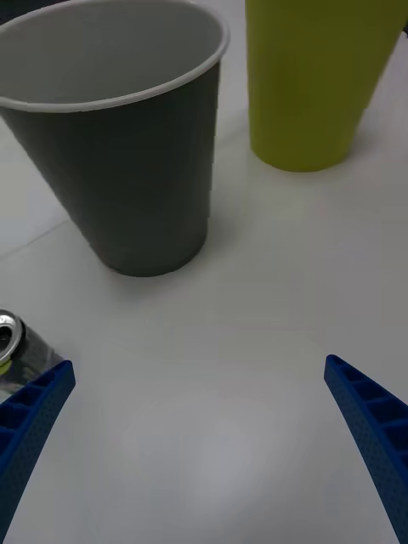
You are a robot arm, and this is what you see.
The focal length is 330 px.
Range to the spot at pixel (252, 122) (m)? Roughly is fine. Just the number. 0.50
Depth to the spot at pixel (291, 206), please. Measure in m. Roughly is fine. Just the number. 0.46
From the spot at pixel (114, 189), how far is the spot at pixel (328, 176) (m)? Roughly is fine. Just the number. 0.35
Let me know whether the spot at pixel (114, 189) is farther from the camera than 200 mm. Yes
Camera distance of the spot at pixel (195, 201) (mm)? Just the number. 346
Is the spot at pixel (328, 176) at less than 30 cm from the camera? No
